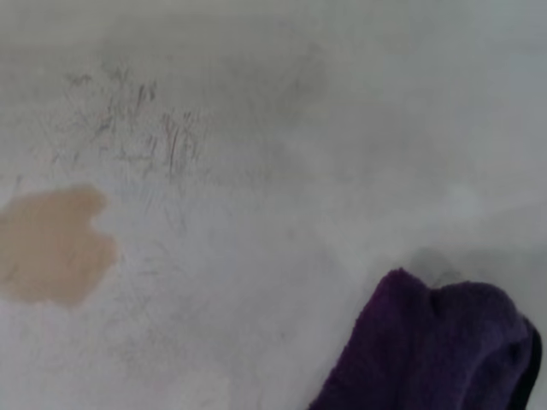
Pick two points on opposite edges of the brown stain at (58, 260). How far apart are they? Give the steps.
Real span ≈ 5.1 cm
Opposite edges: (58, 189), (58, 304)
Span in the image = 304 - 189 = 115 px
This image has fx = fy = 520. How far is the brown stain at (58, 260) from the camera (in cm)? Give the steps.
Depth = focal length * real span / span in the image = 520 * 5.1 / 115 = 23.1 cm
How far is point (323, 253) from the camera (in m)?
0.232
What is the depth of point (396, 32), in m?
0.272
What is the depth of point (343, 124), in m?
0.252
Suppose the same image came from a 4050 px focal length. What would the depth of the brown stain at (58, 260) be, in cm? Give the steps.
Depth = focal length * real span / span in the image = 4050 * 5.1 / 115 = 179.6 cm
